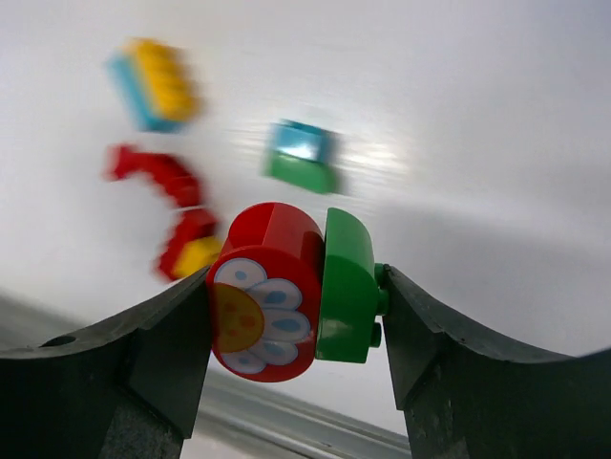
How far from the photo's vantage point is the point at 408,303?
10.3 centimetres

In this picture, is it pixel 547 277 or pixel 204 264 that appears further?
pixel 204 264

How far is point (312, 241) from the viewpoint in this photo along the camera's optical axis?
0.430ft

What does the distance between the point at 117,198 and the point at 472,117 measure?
0.336 metres

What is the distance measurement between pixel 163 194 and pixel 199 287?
8.56 inches

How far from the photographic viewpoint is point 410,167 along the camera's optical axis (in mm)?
275

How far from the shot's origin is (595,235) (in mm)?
238

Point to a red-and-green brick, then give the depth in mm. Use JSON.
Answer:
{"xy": [286, 297], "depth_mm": 120}

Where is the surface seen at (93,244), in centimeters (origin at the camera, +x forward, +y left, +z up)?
(40.0, 23.7, -1.9)

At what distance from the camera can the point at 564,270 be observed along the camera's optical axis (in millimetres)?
246

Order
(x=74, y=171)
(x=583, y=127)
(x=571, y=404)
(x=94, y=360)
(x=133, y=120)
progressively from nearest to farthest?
(x=571, y=404) → (x=94, y=360) → (x=583, y=127) → (x=133, y=120) → (x=74, y=171)

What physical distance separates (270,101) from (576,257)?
0.251 m

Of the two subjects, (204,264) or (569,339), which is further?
(204,264)

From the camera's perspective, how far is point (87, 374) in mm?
63

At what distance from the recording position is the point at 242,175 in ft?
1.068

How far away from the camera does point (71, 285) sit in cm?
41.9

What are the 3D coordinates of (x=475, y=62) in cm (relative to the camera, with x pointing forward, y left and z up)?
(25.3, -11.0, 11.2)

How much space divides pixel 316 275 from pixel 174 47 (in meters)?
0.312
